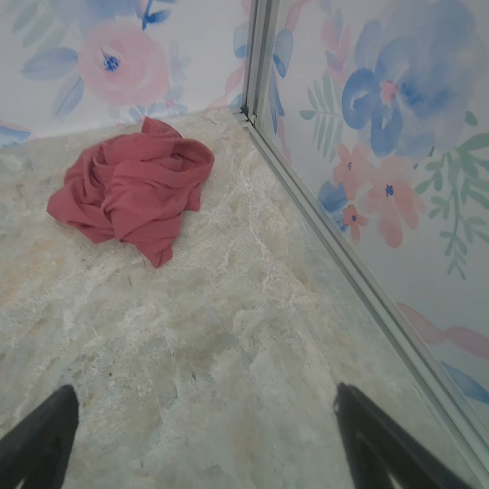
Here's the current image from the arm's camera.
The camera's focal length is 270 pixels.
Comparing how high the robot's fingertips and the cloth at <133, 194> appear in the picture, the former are lower.
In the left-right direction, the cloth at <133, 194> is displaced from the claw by 3.1 in to the left.
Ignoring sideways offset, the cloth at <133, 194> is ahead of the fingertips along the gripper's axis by 9.0 in.
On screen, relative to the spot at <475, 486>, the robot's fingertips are higher.
